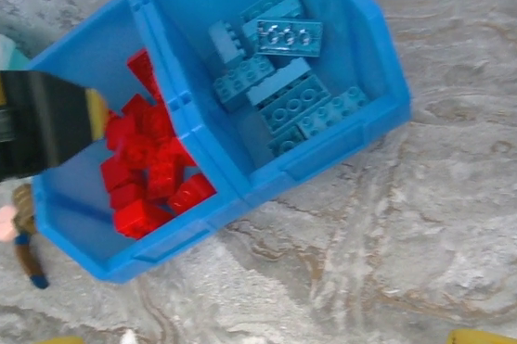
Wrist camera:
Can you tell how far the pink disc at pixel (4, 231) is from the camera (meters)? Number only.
0.452
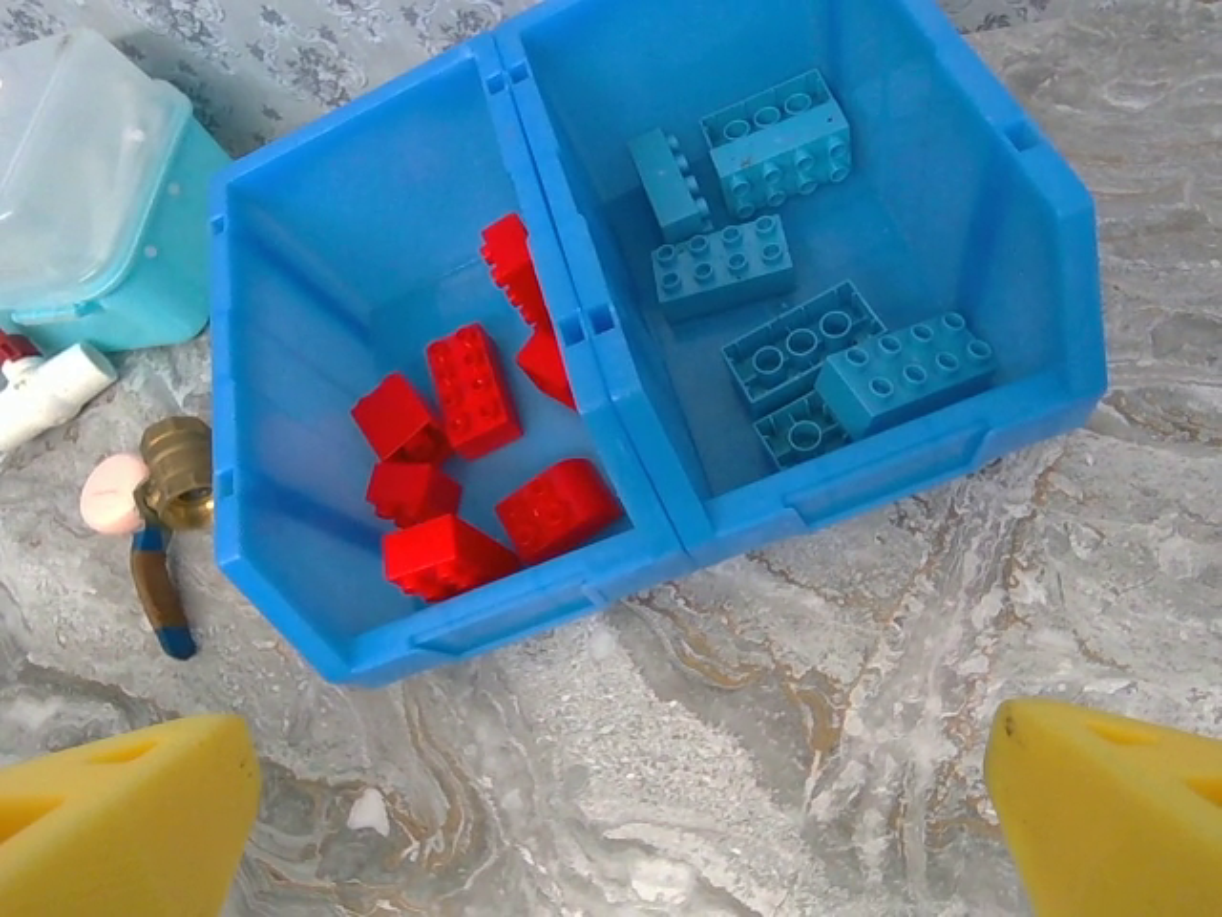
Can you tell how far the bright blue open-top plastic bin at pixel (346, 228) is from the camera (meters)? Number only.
0.384
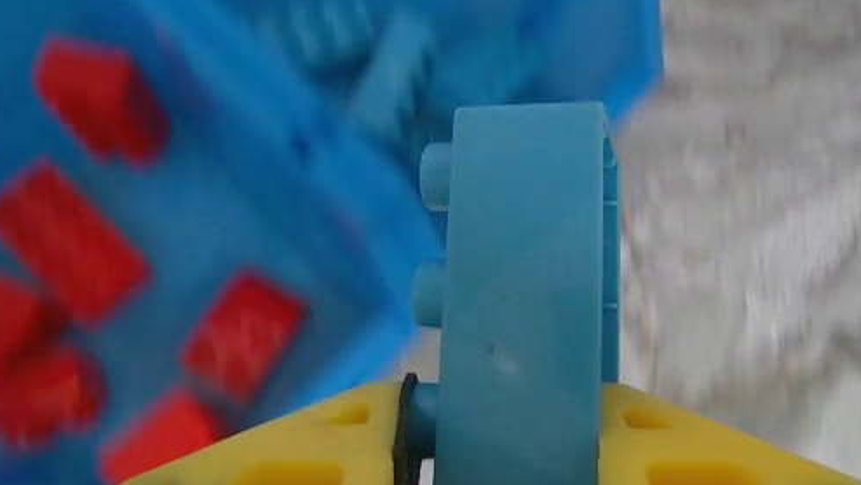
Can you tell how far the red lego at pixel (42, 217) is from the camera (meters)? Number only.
0.275
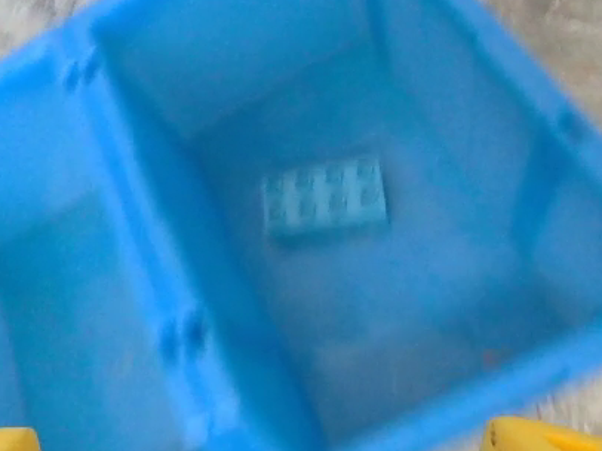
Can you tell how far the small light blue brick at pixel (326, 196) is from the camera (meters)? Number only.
0.300
